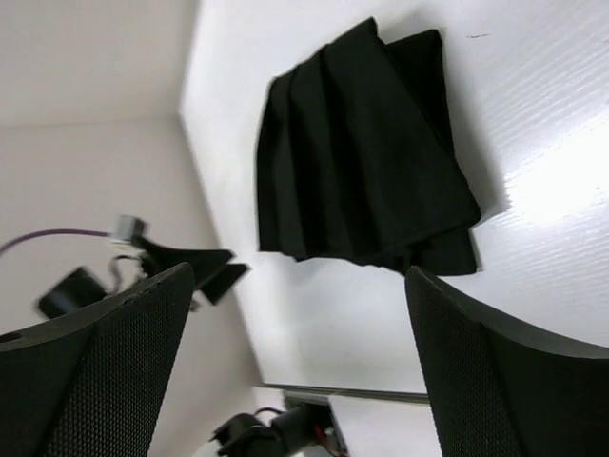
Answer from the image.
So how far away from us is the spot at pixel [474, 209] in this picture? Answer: 25.6cm.
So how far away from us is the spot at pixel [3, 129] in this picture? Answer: 81.5cm.
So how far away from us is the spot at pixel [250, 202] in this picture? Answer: 66.0cm.
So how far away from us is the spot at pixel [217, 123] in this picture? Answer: 72.5cm.
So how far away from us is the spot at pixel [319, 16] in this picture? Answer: 38.4cm.
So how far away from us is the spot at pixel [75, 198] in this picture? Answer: 85.1cm.
